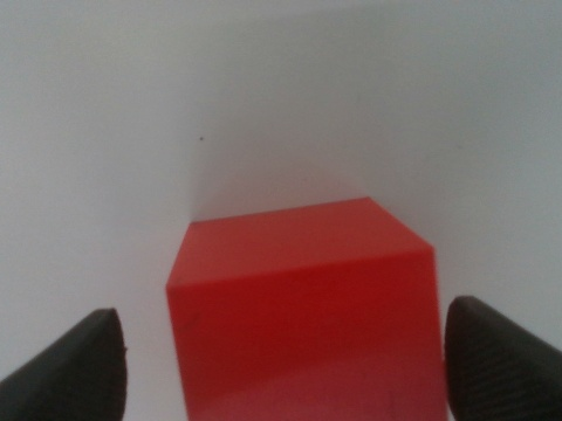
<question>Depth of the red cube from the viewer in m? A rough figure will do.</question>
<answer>0.10</answer>
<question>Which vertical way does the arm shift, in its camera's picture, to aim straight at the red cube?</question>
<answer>up</answer>
